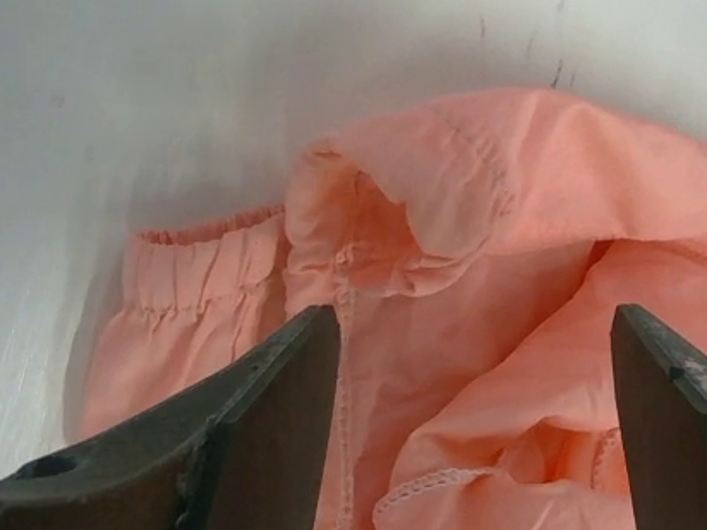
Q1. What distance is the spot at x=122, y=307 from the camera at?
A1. 178 mm, roughly.

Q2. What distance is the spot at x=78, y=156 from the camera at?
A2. 169 mm, roughly.

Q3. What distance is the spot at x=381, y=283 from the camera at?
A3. 181 mm, roughly.

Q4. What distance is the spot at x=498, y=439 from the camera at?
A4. 192 mm, roughly.

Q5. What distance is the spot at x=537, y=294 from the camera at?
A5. 227 mm, roughly.

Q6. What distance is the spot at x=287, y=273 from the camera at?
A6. 190 mm, roughly.

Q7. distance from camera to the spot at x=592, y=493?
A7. Somewhere near 179 mm.

